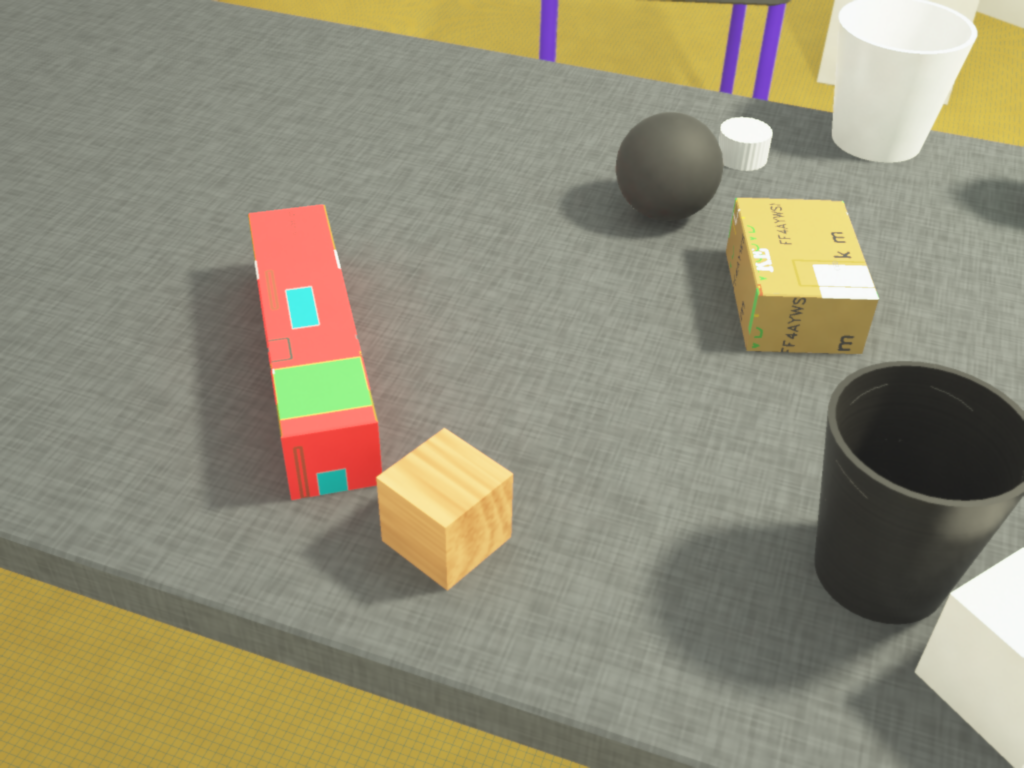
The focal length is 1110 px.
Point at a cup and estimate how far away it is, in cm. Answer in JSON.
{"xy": [924, 451], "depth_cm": 48.9}
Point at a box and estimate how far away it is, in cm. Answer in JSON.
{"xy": [799, 277], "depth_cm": 59.8}
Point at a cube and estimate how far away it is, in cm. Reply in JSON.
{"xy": [445, 507], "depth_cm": 46.7}
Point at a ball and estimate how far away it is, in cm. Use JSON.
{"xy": [669, 166], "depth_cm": 66.1}
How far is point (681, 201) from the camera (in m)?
0.67
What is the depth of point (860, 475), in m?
0.42
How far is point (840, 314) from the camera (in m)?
0.59
